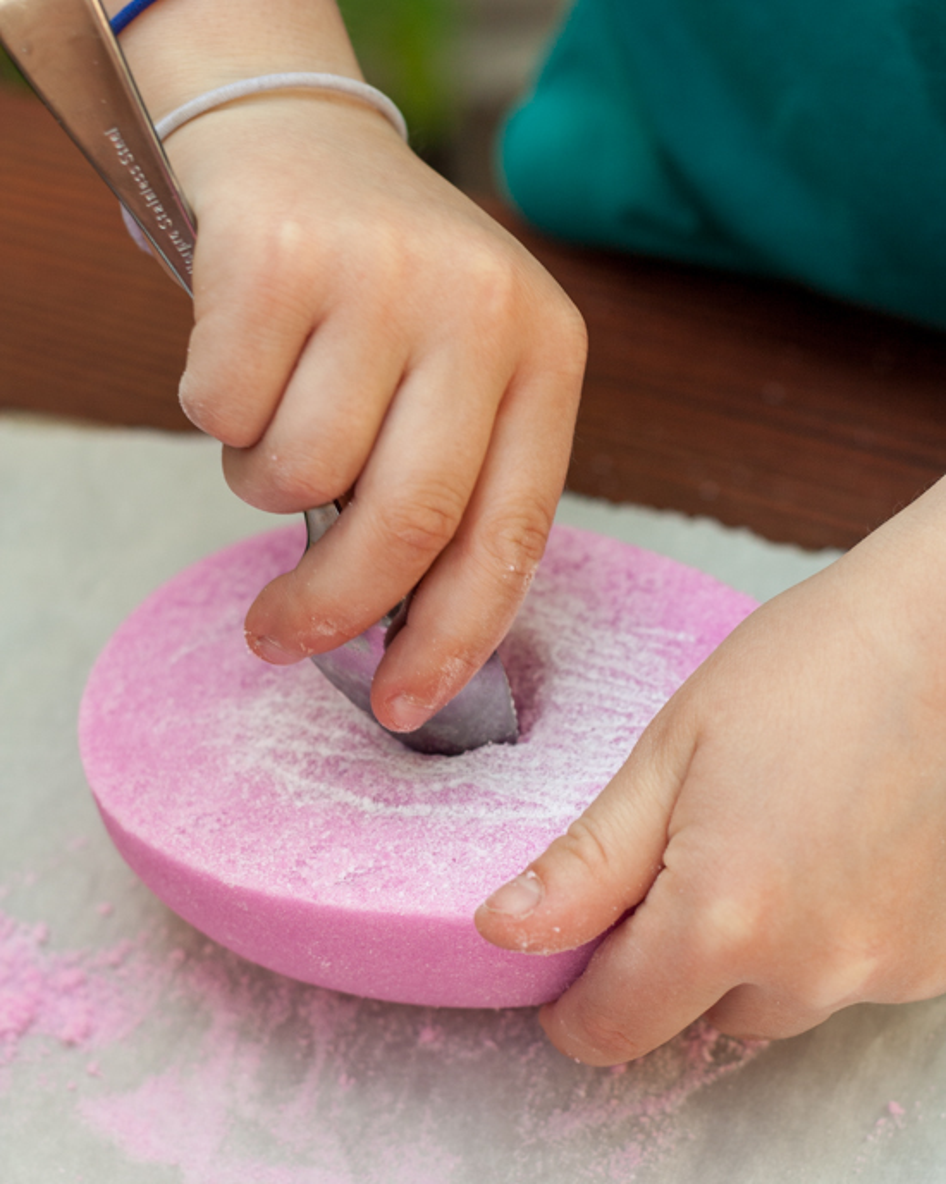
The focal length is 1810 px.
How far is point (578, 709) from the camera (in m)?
0.363
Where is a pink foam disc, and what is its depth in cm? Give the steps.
Position in the image: (363, 801)
Endpoints: (110, 832), (750, 610)
Apparent span = sqrt((750 - 110)^2 + (832 - 610)^2) = 677 px
True span ≈ 13.2 cm
Depth = focal length * true span / apparent span = 1810 * 13.2 / 677 = 35.3 cm
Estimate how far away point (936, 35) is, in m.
0.467
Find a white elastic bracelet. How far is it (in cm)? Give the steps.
Position in the image: (260, 90)
Endpoints: (122, 207), (367, 83)
Apparent span = sqrt((367 - 122)^2 + (207 - 83)^2) = 275 px
True span ≈ 5.3 cm
Depth = focal length * true span / apparent span = 1810 * 5.3 / 275 = 34.9 cm
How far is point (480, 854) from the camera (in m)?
0.329
